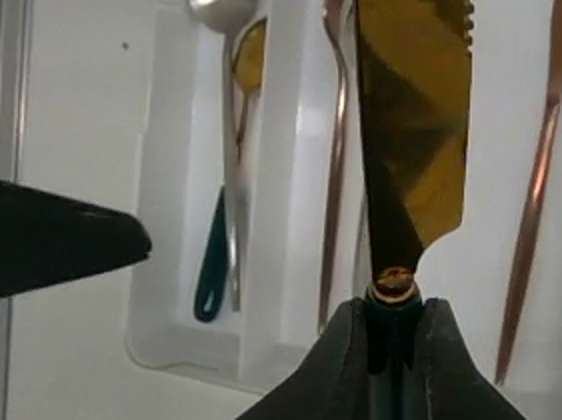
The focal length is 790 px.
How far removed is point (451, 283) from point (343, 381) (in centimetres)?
30.2

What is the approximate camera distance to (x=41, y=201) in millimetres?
185

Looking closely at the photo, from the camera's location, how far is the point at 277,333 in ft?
1.50

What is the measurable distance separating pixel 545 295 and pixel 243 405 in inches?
7.87

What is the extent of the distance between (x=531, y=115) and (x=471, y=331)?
0.11 m

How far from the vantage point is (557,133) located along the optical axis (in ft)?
1.18

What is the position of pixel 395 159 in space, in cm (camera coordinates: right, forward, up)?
(1.7, 11.5, 0.7)

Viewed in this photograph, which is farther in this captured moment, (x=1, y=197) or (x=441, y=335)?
(x=1, y=197)

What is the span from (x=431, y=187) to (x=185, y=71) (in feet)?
1.29

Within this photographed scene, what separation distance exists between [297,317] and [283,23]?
16.4 centimetres

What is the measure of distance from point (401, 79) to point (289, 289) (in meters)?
0.35

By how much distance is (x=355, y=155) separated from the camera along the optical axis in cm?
42.8

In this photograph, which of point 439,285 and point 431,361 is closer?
point 431,361

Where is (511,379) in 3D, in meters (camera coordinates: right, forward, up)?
(0.111, 0.371, -0.082)

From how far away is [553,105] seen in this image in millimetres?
362

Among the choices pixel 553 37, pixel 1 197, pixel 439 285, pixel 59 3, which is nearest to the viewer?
pixel 1 197

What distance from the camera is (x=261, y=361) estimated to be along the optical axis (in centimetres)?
45.4

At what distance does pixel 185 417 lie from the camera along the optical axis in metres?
0.50

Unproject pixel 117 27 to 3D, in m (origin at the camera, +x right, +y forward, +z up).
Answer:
(-0.105, 0.550, 0.121)

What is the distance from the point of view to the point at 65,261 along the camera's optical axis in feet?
0.65

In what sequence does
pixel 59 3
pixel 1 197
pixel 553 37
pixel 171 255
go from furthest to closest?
1. pixel 59 3
2. pixel 171 255
3. pixel 553 37
4. pixel 1 197

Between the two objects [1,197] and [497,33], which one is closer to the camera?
[1,197]

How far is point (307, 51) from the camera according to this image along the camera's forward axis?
1.477 ft
